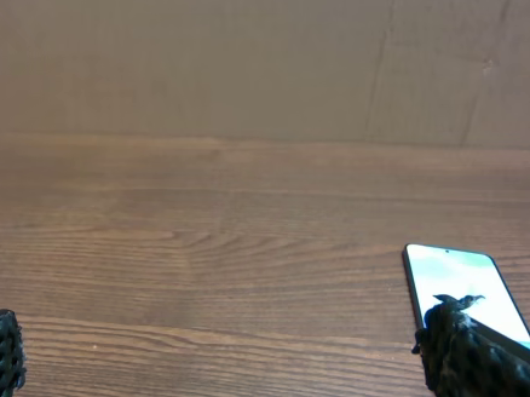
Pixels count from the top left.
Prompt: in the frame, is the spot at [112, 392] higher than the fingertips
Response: No

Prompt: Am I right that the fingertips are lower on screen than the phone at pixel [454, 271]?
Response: Yes

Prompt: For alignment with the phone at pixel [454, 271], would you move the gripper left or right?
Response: Right

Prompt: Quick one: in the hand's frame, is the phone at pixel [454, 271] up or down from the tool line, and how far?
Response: Down by 6 inches

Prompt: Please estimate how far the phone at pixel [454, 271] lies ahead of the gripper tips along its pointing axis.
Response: 8 inches

